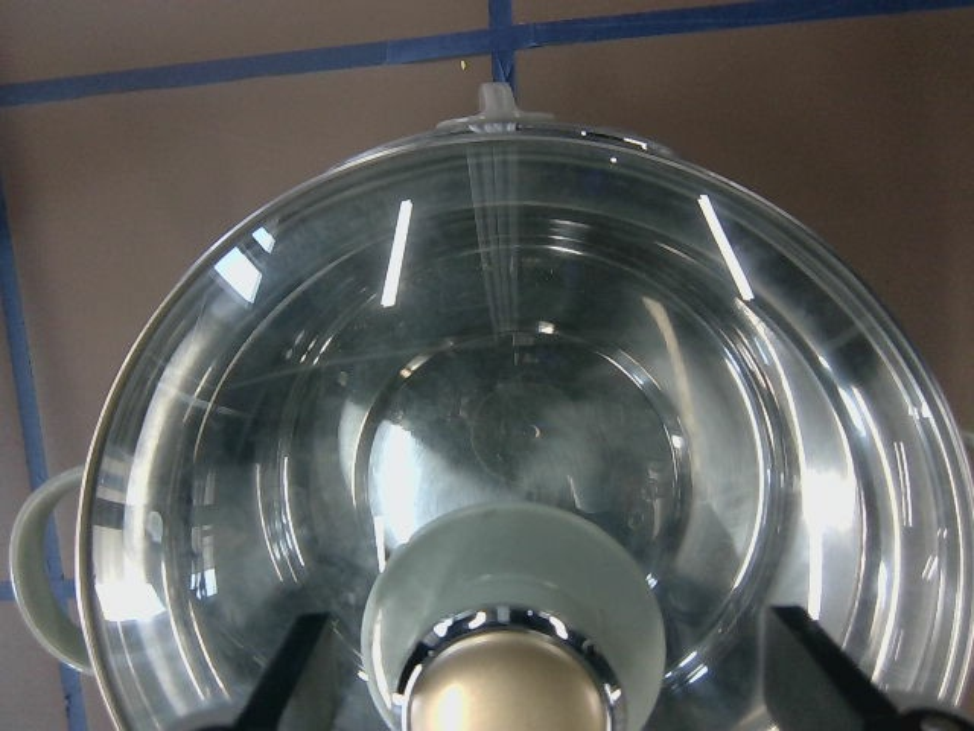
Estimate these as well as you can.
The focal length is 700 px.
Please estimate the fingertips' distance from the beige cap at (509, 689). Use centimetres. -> 3.1
